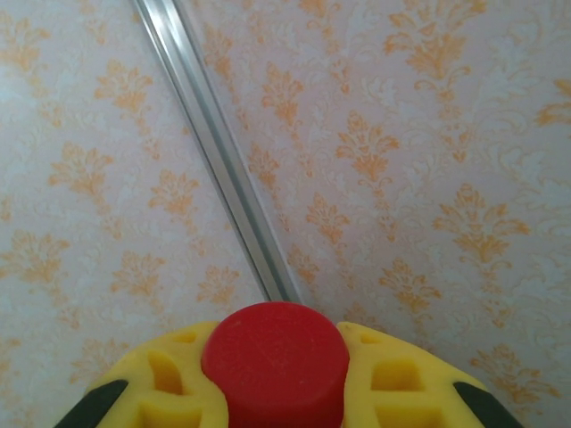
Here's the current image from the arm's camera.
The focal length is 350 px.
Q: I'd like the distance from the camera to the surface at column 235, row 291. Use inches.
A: 17.2 inches.
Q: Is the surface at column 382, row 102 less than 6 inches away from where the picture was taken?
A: No.
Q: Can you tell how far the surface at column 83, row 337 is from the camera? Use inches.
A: 13.5 inches.
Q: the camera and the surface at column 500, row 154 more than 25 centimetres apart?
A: No.
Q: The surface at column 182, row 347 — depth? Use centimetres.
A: 7.6 centimetres.
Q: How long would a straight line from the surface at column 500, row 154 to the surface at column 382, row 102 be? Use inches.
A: 3.1 inches.
